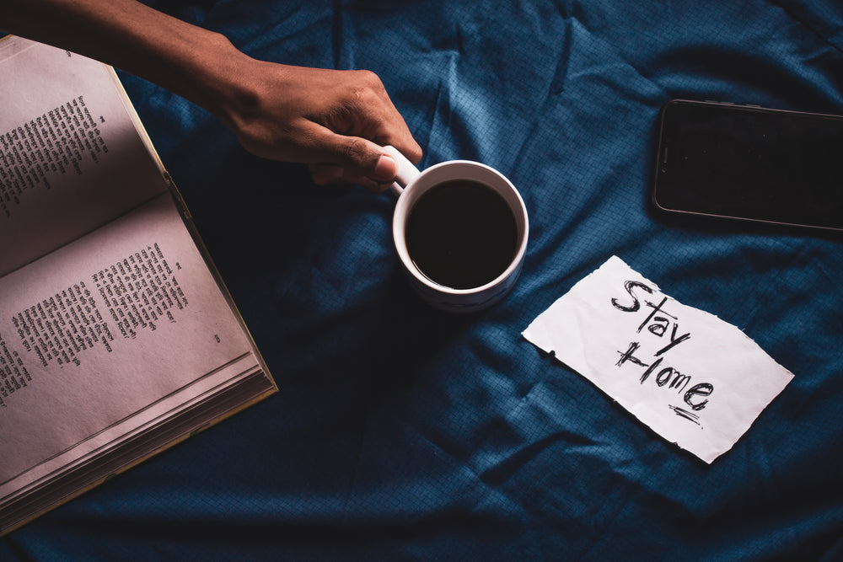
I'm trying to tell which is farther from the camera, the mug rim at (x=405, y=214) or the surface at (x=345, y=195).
The surface at (x=345, y=195)
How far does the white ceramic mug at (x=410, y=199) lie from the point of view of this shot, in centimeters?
39 centimeters
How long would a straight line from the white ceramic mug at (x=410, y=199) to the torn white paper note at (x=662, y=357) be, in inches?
8 inches
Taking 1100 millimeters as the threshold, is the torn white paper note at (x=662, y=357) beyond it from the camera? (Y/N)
N
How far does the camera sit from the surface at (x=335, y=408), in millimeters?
448 millimeters
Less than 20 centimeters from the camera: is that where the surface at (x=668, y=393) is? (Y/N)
N
